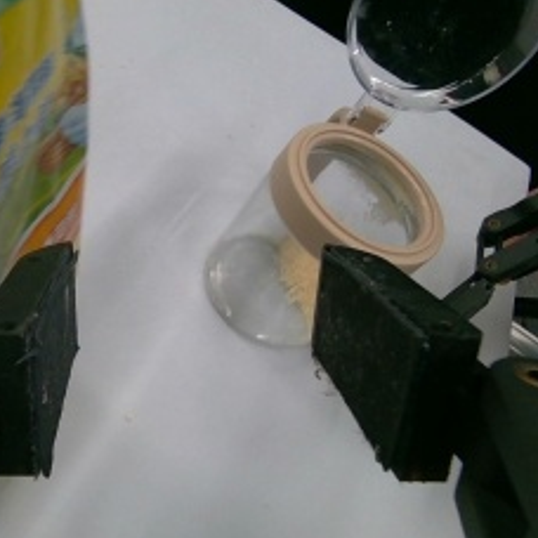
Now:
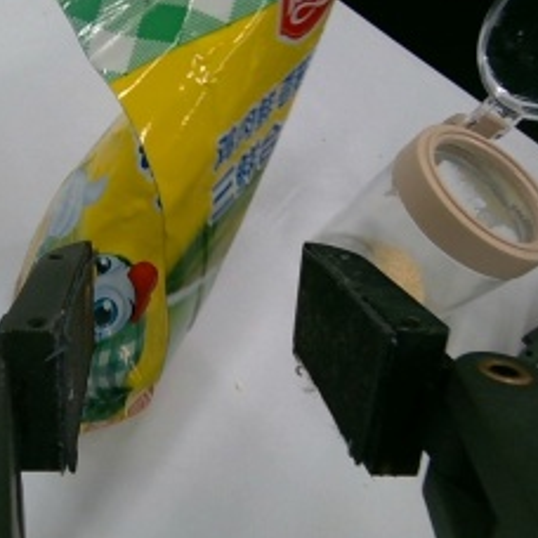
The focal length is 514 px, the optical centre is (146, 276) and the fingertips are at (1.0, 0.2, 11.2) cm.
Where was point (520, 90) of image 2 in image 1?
[397, 80]
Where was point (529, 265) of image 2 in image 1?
[409, 268]
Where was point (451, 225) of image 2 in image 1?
[327, 238]
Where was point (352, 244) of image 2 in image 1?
[257, 246]
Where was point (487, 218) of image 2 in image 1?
[380, 215]
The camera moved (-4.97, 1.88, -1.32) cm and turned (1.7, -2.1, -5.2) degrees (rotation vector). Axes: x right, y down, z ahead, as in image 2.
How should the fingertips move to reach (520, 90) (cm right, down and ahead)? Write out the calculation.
In image 1: (397, 80)
Lens distortion: small
Without the rotation = (397, 80) rotated by (-1.7, 2.1, 5.2) degrees = (434, 118)
Parallax in x = 434 − 520 = -86 px
Pixels from centre = 434 − 146 = 288 px
Depth = (focal length × move right − pixels from centre × move ahead) / parallax = (514 × (-4.97) − 288 × (-1.32)) / (-86) = (-2554.58 − (-380.16)) / (-86) = -2174.42 / (-86) = 25.3 cm
Right of the camera ≈ 18.6 cm
Down from the camera ≈ -9.2 cm
From the fingertips = (right, down, depth) − fingertips = (18.6, -9.2, 25.3) − (1.0, 0.2, 11.2) = (17.6, -9.4, 14.1) cm
Between the fingers? no
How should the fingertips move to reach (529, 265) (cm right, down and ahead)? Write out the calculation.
In image 1: (409, 268)
Lens distortion: small
Without the rotation = (409, 268) rotated by (-1.7, 2.1, 5.2) degrees = (432, 308)
Parallax in x = 432 − 529 = -97 px
Pixels from centre = 432 − 146 = 286 px
Depth = (focal length × move right − pixels from centre × move ahead) / parallax = (514 × (-4.97) − 286 × (-1.32)) / (-97) = (-2554.58 − (-377.52)) / (-97) = -2177.06 / (-97) = 22.4 cm
Right of the camera ≈ 16.9 cm
Down from the camera ≈ -0.5 cm
From the fingertips = (right, down, depth) − fingertips = (16.9, -0.5, 22.4) − (1.0, 0.2, 11.2) = (15.9, -0.7, 11.2) cm
Between the fingers? no
